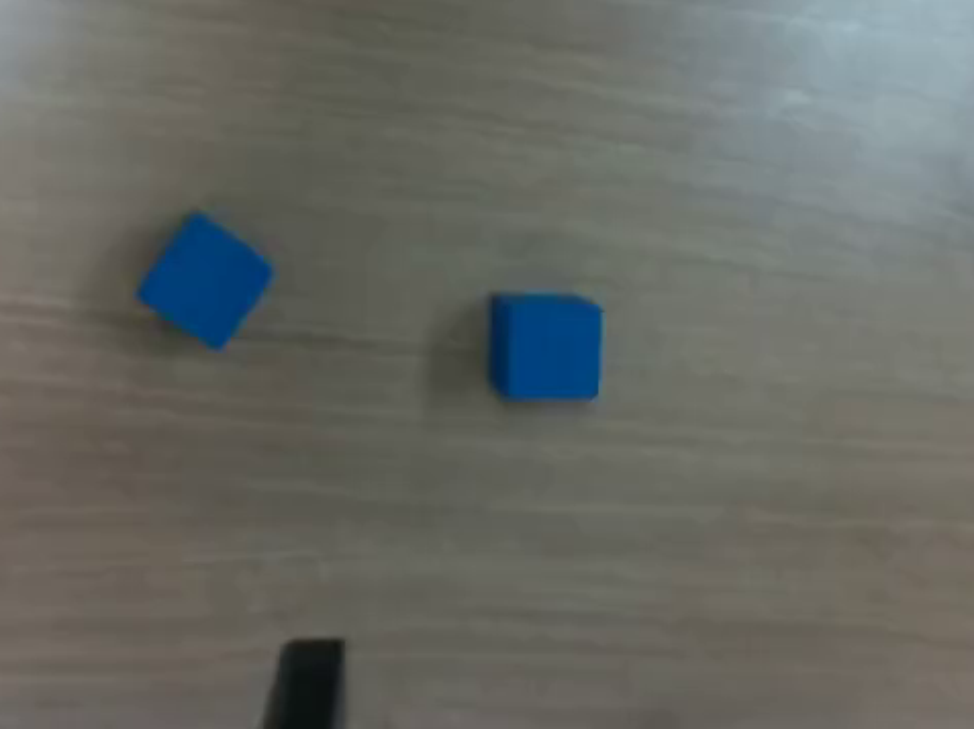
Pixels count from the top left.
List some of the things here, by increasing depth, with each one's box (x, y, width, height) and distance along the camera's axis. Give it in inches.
1. blue cube: [139, 212, 133, 137]; 12.3 in
2. blue cube: [490, 294, 112, 106]; 13.0 in

